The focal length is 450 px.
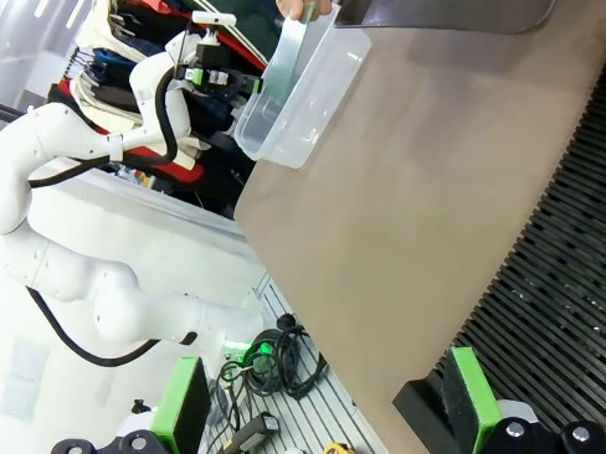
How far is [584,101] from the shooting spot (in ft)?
1.28

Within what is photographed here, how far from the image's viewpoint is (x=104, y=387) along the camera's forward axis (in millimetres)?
2203

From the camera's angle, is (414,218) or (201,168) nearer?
(414,218)

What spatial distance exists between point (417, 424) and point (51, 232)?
188.7 centimetres

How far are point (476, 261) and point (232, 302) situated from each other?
193.7 centimetres

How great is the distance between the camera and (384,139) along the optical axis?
2.207 ft

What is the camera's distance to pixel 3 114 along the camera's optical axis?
1805mm

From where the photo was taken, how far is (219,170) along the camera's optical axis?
2298 millimetres

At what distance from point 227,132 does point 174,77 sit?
1306 millimetres

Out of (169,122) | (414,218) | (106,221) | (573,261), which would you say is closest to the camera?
(573,261)

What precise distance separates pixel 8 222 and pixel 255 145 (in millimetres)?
530

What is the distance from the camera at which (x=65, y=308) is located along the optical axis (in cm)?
192.4

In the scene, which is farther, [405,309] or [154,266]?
[154,266]

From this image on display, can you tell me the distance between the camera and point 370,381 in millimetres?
523

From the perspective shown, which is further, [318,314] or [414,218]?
[318,314]

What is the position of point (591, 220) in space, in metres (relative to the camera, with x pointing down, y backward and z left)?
(-0.007, -0.334, -0.250)

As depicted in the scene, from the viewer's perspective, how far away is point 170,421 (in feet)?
0.37

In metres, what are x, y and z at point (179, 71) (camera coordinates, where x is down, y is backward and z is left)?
(-0.285, -0.769, 0.227)

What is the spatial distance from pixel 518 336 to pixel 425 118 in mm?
353

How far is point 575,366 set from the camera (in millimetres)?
302

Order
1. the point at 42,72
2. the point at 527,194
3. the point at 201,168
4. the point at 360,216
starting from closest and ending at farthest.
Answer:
1. the point at 527,194
2. the point at 360,216
3. the point at 201,168
4. the point at 42,72

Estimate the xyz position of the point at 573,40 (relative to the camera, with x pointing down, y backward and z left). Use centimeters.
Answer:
(-21.7, -41.9, -30.8)
